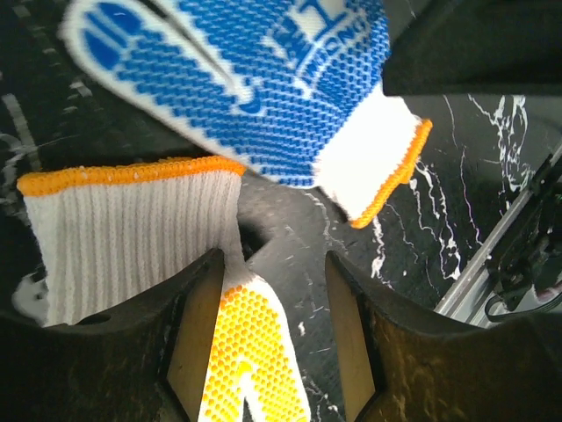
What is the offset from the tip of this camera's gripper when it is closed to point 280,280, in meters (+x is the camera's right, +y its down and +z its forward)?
(0.004, 0.015, 0.026)

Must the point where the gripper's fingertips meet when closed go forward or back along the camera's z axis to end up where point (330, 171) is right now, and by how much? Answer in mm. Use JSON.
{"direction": "forward", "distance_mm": 22}

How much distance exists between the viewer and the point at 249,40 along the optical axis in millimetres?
139

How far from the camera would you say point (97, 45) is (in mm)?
111

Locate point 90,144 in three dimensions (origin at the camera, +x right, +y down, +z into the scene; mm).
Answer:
(-65, -24, 120)

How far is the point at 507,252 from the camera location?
0.292 metres

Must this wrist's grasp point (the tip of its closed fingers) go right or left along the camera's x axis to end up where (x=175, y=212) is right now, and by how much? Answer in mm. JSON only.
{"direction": "left", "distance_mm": 37}

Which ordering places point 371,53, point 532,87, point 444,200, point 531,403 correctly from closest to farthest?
point 531,403
point 532,87
point 371,53
point 444,200

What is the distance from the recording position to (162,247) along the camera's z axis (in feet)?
0.433

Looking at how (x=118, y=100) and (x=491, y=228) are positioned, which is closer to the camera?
(x=118, y=100)

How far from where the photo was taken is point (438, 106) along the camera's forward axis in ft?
0.723

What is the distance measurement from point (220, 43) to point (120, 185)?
66mm

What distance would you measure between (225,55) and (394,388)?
12.5 centimetres

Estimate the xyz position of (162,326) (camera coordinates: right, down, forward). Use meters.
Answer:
(-0.024, 0.024, 0.073)

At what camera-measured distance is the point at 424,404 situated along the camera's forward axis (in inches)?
2.24

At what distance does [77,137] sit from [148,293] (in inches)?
2.47

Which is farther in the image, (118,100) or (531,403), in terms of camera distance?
(118,100)

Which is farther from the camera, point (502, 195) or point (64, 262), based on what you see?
point (502, 195)

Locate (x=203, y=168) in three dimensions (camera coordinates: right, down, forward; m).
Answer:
(-0.028, -0.018, 0.135)

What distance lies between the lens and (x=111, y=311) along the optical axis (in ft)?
0.267

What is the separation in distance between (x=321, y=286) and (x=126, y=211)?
0.113 metres

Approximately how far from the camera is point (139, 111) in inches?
4.98

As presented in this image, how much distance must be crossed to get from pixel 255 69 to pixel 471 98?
0.176m

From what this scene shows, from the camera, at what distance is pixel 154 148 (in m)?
0.132

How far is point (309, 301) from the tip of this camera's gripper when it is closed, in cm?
5.3

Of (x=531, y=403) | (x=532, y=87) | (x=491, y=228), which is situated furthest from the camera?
(x=491, y=228)

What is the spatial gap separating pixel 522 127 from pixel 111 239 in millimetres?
324
